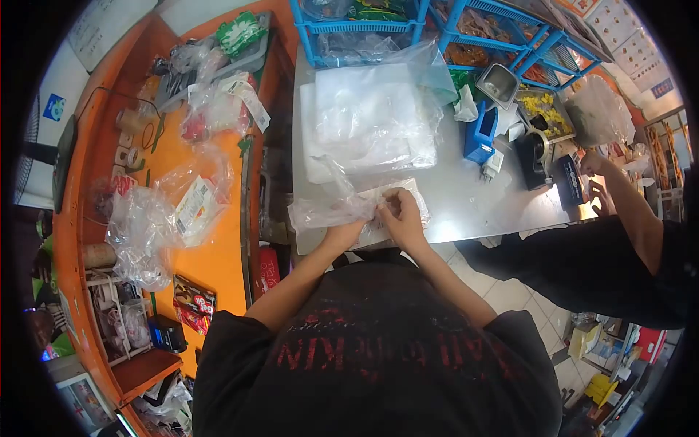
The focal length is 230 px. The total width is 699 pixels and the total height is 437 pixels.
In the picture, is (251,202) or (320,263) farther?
(251,202)

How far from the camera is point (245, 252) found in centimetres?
51.9

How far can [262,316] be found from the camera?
306 mm

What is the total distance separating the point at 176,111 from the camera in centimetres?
53.4

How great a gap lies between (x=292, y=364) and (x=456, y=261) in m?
1.32

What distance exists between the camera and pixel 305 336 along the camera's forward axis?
19.9cm

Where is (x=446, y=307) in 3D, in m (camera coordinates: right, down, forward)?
(0.105, 0.104, 0.235)

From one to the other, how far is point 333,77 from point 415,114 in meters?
0.23

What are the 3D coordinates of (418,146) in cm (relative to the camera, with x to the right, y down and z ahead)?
(14.4, -17.1, 49.5)

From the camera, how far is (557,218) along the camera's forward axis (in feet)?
1.60

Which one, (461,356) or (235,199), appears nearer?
(461,356)

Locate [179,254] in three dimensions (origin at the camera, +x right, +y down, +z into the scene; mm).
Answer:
(-527, 105, 503)

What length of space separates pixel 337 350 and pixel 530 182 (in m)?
0.63

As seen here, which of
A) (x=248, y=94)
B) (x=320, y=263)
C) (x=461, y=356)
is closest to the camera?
(x=461, y=356)

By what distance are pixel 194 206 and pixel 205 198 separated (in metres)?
0.04

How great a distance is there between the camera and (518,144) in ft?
1.61

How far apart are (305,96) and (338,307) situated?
19.93 inches

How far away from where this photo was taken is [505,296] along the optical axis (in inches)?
45.56

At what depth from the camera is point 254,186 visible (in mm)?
565

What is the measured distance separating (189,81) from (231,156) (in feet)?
1.36

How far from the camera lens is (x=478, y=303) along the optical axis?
1.026ft

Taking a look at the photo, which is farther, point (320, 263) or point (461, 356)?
point (320, 263)

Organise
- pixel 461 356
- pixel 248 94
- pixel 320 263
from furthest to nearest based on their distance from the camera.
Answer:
pixel 248 94 → pixel 320 263 → pixel 461 356
